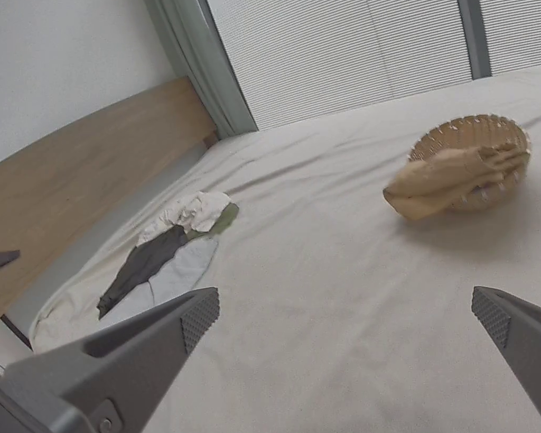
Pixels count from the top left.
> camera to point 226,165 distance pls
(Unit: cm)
It's roughly 128.1 cm from the lens.
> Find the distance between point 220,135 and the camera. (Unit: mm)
The depth is 1752 mm.
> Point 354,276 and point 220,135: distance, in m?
Close to 1.498 m.
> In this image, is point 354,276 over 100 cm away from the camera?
No
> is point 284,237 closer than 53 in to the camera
Yes
